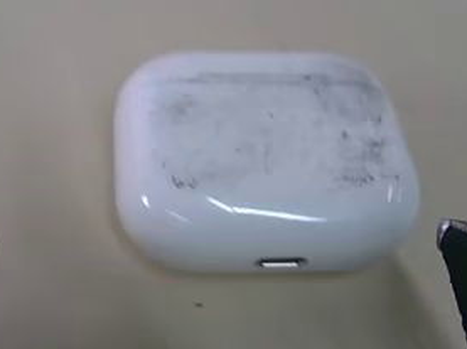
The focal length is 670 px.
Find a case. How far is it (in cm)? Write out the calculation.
Position in the image: (267, 162)
Edges: (113, 162), (412, 162)
Span in pixels = 412 - 113 = 299 px
Actual span: about 5.0 cm
Depth = focal length * actual span / span in pixels = 670 * 5.0 / 299 = 11.2 cm
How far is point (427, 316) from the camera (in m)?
0.109
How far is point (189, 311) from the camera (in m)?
0.107
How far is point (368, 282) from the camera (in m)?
0.112
